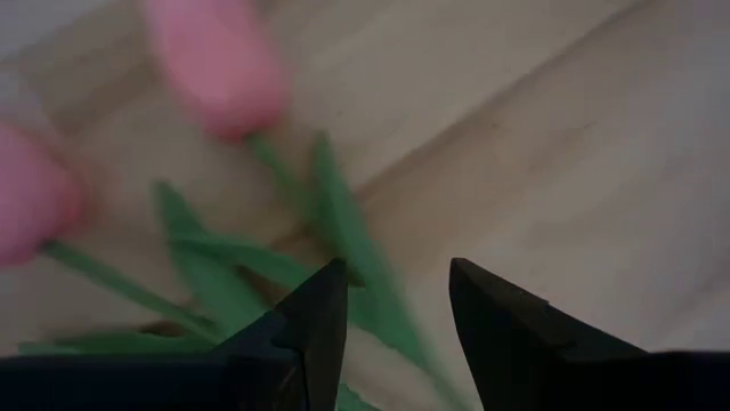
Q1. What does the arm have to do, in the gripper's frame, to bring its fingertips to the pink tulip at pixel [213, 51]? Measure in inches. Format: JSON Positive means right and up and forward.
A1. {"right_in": -2.2, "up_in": 2.4, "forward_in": 0.8}

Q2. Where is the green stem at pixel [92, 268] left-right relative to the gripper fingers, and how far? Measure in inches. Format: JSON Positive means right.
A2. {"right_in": -4.2}

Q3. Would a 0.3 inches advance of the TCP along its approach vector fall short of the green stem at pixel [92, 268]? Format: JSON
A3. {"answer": true}

